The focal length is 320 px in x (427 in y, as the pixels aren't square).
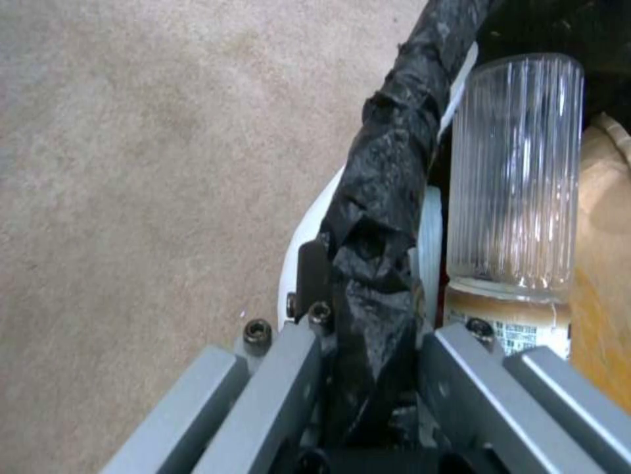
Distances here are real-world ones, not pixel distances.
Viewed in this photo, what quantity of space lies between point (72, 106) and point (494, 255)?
0.57m

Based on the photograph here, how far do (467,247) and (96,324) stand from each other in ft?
1.36

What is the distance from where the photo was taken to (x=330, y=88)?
664mm

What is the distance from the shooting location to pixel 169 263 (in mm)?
433

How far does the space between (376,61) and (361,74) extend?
2.65 inches

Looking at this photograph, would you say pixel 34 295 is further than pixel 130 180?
No

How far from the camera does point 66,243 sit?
0.40 m

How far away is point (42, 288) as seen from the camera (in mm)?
376

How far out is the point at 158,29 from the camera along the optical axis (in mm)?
577

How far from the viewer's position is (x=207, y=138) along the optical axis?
0.52m

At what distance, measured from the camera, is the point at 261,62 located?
2.052 feet

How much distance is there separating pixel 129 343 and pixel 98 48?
0.38m

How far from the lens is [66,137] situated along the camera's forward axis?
1.475 feet

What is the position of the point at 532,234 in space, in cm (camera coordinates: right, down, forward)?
(8.7, 0.0, 12.9)

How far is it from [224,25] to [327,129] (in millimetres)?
259

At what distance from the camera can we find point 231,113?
1.827 ft

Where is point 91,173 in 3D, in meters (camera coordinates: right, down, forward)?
(-0.310, -0.064, 0.443)

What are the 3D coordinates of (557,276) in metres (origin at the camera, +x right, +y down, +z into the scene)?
(0.097, 0.012, 0.129)

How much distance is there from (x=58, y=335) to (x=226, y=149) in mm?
291

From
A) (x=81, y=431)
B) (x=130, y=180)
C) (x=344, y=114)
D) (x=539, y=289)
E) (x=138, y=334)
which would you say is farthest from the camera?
(x=344, y=114)

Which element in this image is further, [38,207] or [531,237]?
[38,207]

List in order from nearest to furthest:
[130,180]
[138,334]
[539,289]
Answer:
[539,289] → [138,334] → [130,180]

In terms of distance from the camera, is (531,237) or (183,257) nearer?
(531,237)
